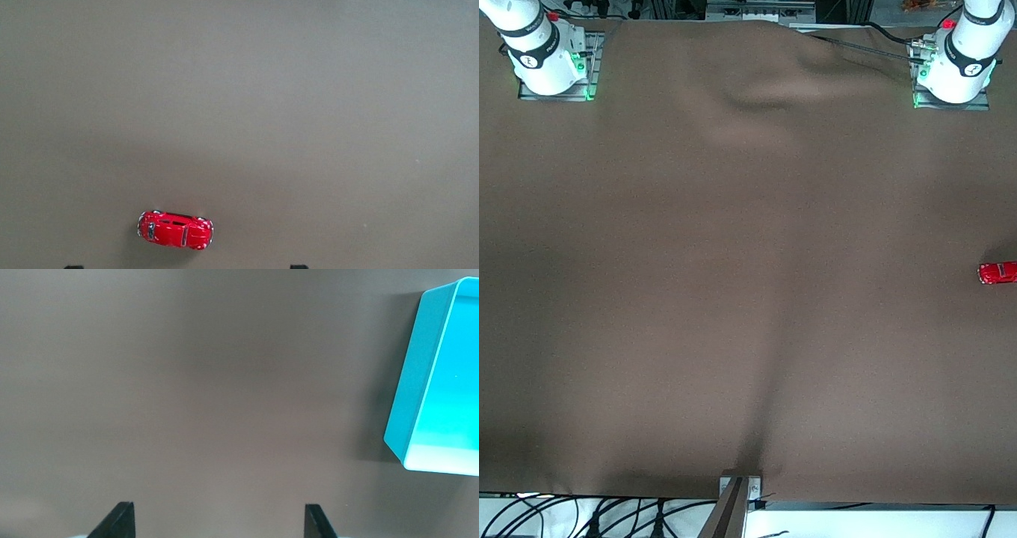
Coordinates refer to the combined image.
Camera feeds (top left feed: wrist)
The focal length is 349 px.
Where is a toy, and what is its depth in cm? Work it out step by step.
Location: (177, 228)
Opposite edges: (138, 224), (211, 236)
Span in pixels = √((211 − 138)² + (236 − 224)²) = 74 px
True span ≈ 10.9 cm
Depth = focal length × true span ÷ span in pixels = 349 × 10.9 ÷ 74 = 51.4 cm
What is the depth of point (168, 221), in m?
0.509
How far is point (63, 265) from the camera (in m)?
0.541
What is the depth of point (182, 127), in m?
0.519
